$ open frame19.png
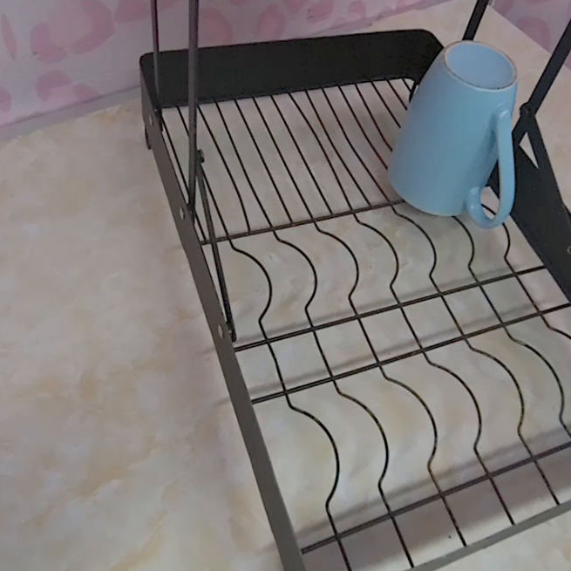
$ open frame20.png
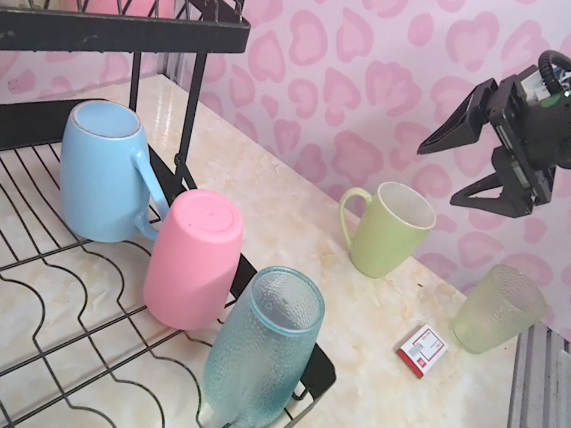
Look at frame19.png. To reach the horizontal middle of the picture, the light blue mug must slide left.
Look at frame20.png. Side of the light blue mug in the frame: left.
